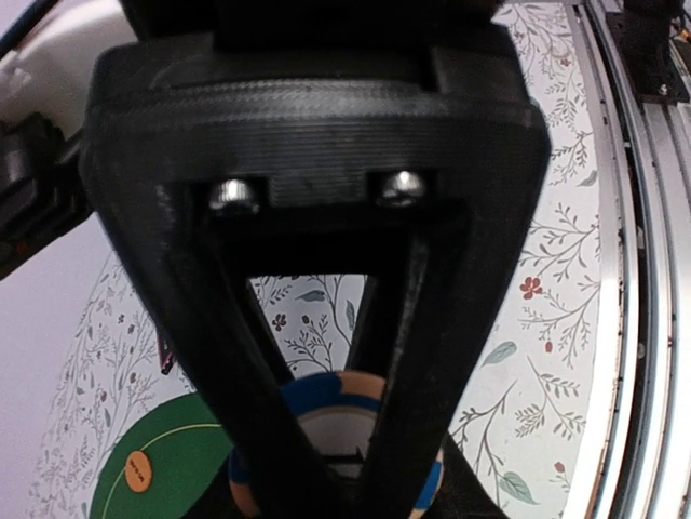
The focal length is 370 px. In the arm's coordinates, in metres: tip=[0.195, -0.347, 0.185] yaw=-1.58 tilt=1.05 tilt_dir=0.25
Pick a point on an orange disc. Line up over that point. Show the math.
Orange disc: at (137, 469)
Going straight down, the gripper lands at: (445, 447)
Offset right in the picture ≈ -0.331 m
Offset up in the picture ≈ -0.043 m
Picture right, in the arm's axes = (cos(yaw), sin(yaw)) = (cos(-1.58), sin(-1.58)) = (-0.009, -1.000)
Picture up, in the arm's axes = (-sin(yaw), cos(yaw)) = (1.000, -0.009)
Move = offset right × picture right + offset up × picture up = -0.331 × (-0.009, -1.000) + (-0.043) × (1.000, -0.009) = (-0.040, 0.331) m
New position = tip + move = (0.195, -0.347) + (-0.040, 0.331) = (0.155, -0.016) m
Length of the move = √((-0.040)² + 0.331²) = 0.333 m
Lined up before moving (within 0.02 m)? 0.333 ≥ 0.02, so no
